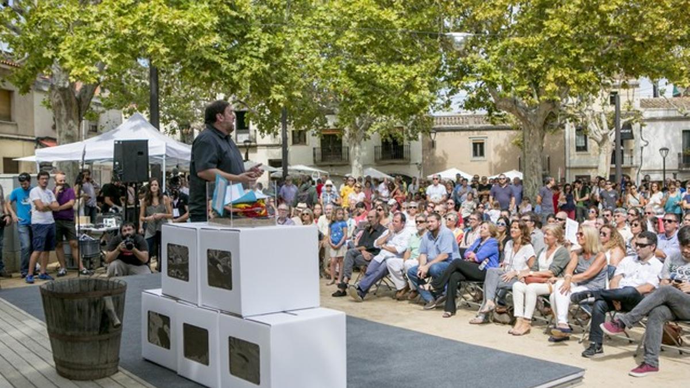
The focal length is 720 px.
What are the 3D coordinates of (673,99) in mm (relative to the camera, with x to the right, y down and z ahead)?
(22797, -6553, 50312)

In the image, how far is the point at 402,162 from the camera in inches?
1951

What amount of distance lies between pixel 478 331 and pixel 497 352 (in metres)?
1.63

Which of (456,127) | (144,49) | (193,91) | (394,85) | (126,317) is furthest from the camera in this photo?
(456,127)

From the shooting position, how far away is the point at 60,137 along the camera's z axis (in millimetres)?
19859

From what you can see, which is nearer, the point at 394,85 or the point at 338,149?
the point at 394,85

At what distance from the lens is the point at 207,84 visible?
699 inches

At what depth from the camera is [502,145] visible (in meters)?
49.2

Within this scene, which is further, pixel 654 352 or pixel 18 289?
pixel 18 289

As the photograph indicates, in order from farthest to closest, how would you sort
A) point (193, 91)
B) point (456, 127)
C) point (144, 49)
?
point (456, 127) → point (193, 91) → point (144, 49)

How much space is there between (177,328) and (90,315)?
0.67 m

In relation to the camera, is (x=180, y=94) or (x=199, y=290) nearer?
(x=199, y=290)

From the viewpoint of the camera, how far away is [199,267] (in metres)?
5.42

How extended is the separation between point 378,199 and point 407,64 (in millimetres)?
5939

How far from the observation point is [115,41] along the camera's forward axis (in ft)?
53.1

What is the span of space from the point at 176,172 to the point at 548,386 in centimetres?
2549

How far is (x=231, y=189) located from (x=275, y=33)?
45.8 ft

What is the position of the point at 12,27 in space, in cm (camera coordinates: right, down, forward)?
(-858, -430, 1867)

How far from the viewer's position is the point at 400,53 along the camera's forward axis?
23266 mm

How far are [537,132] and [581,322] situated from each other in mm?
15350

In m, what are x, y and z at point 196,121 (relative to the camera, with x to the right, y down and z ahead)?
(-8.89, -4.33, 43.31)

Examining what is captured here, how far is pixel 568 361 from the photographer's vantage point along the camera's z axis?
23.9ft

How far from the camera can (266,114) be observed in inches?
1341
